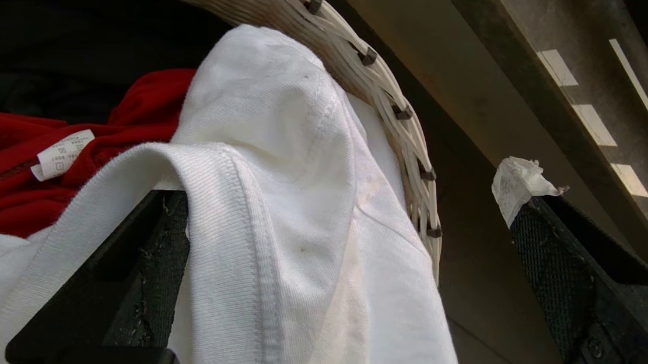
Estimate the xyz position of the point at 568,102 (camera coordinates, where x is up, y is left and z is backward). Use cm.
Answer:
(7.8, -23.9, -37.1)

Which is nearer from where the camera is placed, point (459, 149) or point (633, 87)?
point (633, 87)

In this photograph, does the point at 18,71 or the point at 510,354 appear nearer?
the point at 18,71

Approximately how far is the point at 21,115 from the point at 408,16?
366 millimetres

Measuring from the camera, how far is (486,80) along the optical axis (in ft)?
1.404

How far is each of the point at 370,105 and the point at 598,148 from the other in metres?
0.312

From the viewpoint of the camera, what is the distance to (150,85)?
0.662 ft

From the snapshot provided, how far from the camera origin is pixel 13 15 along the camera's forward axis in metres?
0.190

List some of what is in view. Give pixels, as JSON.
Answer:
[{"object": "garment", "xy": [273, 203]}]

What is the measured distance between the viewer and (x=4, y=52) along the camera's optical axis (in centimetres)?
18.6

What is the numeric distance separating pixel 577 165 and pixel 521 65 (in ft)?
0.565

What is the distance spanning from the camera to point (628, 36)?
0.358 m

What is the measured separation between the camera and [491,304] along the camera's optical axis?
2.538 ft

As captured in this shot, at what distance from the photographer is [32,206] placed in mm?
165

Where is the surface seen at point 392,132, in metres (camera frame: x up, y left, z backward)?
(0.031, -0.042, -0.235)

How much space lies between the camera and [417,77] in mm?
516

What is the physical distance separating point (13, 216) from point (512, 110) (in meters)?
0.465
